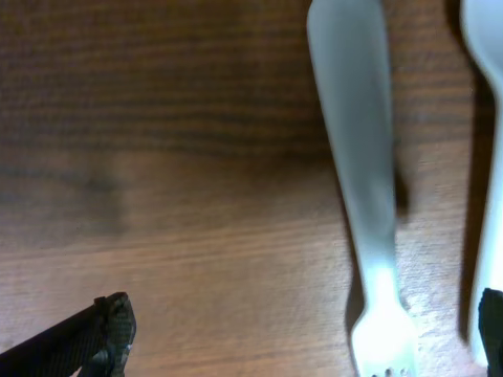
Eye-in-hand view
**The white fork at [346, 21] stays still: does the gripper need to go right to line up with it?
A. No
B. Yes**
B

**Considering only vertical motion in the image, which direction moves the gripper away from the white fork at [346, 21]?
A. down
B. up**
A

